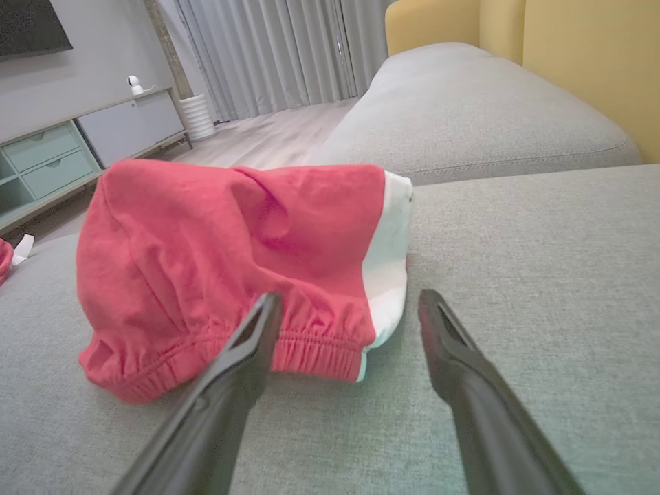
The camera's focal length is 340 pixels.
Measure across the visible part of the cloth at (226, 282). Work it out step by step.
Actual size ~ 17.3 cm
Endpoints: (78, 279), (405, 286)
Size in pixels = sqrt((405 - 78)**2 + (286 - 279)**2) = 327 px
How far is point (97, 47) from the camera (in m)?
2.35
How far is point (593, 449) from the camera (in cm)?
12.8
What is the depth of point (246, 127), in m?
3.23
